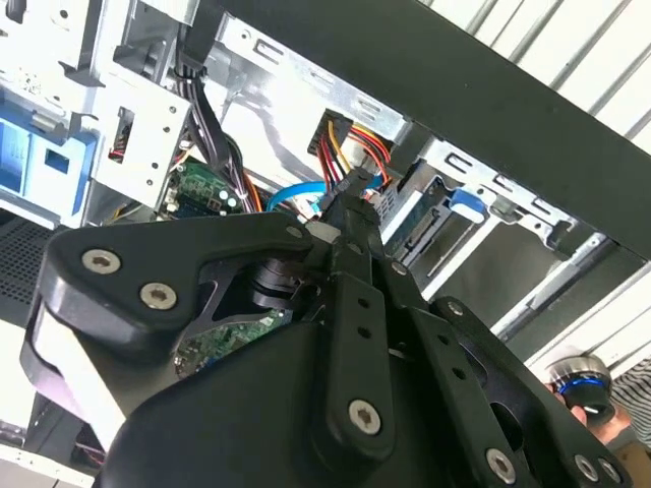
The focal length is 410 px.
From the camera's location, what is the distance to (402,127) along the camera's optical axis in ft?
0.554

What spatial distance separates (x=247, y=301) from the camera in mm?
109

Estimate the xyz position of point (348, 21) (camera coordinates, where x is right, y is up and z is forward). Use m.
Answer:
(0.009, 0.080, 0.146)

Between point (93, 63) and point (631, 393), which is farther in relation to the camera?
point (631, 393)

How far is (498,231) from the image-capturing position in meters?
0.300

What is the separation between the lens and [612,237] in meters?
0.181

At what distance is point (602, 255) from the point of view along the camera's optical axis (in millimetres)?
189

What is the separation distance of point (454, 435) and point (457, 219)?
151mm

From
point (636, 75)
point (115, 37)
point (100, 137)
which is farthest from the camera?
point (636, 75)

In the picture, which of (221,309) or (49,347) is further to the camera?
(221,309)

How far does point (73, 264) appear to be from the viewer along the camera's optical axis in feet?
0.221

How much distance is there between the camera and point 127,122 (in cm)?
19.0

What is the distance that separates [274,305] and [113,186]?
13.6 cm

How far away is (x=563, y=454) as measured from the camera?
0.262 feet

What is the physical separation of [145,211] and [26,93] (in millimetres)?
219

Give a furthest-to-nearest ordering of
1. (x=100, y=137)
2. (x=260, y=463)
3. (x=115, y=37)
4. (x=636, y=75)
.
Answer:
(x=636, y=75) > (x=100, y=137) > (x=115, y=37) > (x=260, y=463)

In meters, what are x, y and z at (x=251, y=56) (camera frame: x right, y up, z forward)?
(-0.028, 0.073, 0.158)

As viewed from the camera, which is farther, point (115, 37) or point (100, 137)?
point (100, 137)

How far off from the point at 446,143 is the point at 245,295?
11.0 cm

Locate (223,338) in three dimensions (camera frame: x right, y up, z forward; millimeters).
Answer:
(-115, -110, 461)

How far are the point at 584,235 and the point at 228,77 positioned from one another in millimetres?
229

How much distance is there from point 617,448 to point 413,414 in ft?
7.859

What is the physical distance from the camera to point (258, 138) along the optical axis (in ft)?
1.154
